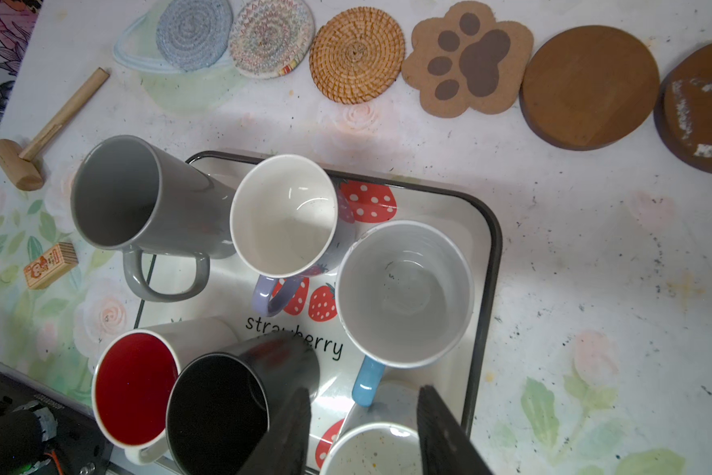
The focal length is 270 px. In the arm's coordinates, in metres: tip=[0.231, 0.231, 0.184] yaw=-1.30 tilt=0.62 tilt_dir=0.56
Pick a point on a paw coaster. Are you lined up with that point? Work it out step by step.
Paw coaster: pixel (464, 66)
Going straight down, the gripper lands at: (384, 351)
Offset right in the image ≈ 0.073 m
Offset up in the image ≈ 0.241 m
Image right, in the arm's axes = (cos(yaw), sin(yaw)) = (cos(-1.30), sin(-1.30)) = (0.267, -0.964)
Image up, in the arm's axes = (-sin(yaw), cos(yaw)) = (0.964, 0.267)
Move = offset right × image right + offset up × image up = 0.073 × (0.267, -0.964) + 0.241 × (0.964, 0.267) = (0.252, -0.006) m
Target = tip + move = (0.231, 0.231) + (0.252, -0.006) = (0.483, 0.225) m
Distance to move = √(0.252² + (-0.006)²) = 0.252 m
Lined up (within 0.02 m)? 0.252 ≥ 0.02, so no
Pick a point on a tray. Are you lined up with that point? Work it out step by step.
Tray: pixel (453, 211)
Going straight down, the gripper lands at: (384, 351)
Offset right in the image ≈ 0.056 m
Offset up in the image ≈ 0.101 m
Image right, in the arm's axes = (cos(yaw), sin(yaw)) = (cos(-1.30), sin(-1.30)) = (0.267, -0.964)
Image up, in the arm's axes = (-sin(yaw), cos(yaw)) = (0.964, 0.267)
Move = offset right × image right + offset up × image up = 0.056 × (0.267, -0.964) + 0.101 × (0.964, 0.267) = (0.112, -0.027) m
Target = tip + move = (0.231, 0.231) + (0.112, -0.027) = (0.343, 0.204) m
Distance to move = √(0.112² + (-0.027)²) = 0.115 m
Lined up (within 0.02 m)? 0.115 ≥ 0.02, so no
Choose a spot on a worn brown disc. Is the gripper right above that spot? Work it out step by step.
Worn brown disc: pixel (590, 81)
Going straight down, the gripper lands at: (384, 351)
Offset right in the image ≈ 0.180 m
Offset up in the image ≈ 0.207 m
Image right, in the arm's axes = (cos(yaw), sin(yaw)) = (cos(-1.30), sin(-1.30)) = (0.267, -0.964)
Image up, in the arm's axes = (-sin(yaw), cos(yaw)) = (0.964, 0.267)
Move = offset right × image right + offset up × image up = 0.180 × (0.267, -0.964) + 0.207 × (0.964, 0.267) = (0.248, -0.118) m
Target = tip + move = (0.231, 0.231) + (0.248, -0.118) = (0.479, 0.113) m
Distance to move = √(0.248² + (-0.118)²) = 0.275 m
Lined up (within 0.02 m)? 0.275 ≥ 0.02, so no
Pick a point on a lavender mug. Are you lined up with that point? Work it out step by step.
Lavender mug: pixel (291, 223)
Going straight down, the gripper lands at: (384, 351)
Offset right in the image ≈ -0.107 m
Offset up in the image ≈ 0.096 m
Image right, in the arm's axes = (cos(yaw), sin(yaw)) = (cos(-1.30), sin(-1.30)) = (0.267, -0.964)
Image up, in the arm's axes = (-sin(yaw), cos(yaw)) = (0.964, 0.267)
Move = offset right × image right + offset up × image up = -0.107 × (0.267, -0.964) + 0.096 × (0.964, 0.267) = (0.064, 0.129) m
Target = tip + move = (0.231, 0.231) + (0.064, 0.129) = (0.295, 0.360) m
Distance to move = √(0.064² + 0.129²) = 0.144 m
Lined up (within 0.02 m)? 0.144 ≥ 0.02, so no
